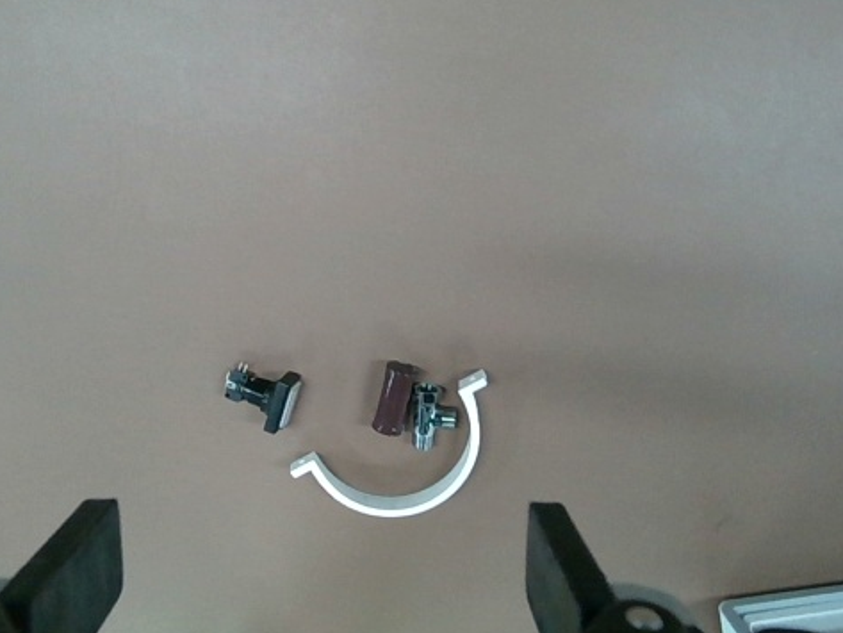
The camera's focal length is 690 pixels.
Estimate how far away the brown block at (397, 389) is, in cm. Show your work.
Physical span ≈ 6.6 cm
Edge pixels: (386, 435), (404, 364)
Apparent span = √((404 − 386)² + (435 − 364)²) = 73 px
Distance from the camera = focal length × physical span / apparent span = 690 × 6.6 / 73 = 62.4 cm
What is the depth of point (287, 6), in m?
0.57
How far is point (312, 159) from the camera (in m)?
0.60
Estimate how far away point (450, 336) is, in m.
0.62
